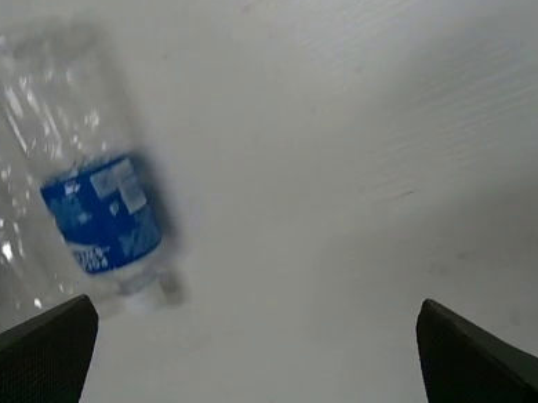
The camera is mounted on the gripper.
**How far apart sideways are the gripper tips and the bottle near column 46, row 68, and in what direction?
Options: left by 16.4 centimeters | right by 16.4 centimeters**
left by 16.4 centimeters

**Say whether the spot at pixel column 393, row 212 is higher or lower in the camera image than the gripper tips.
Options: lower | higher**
higher

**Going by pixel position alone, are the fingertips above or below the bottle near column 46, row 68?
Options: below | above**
below

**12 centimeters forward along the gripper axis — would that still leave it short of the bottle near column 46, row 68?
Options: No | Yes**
Yes

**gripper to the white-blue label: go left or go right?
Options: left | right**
left

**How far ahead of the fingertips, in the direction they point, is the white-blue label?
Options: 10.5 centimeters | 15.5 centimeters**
15.5 centimeters

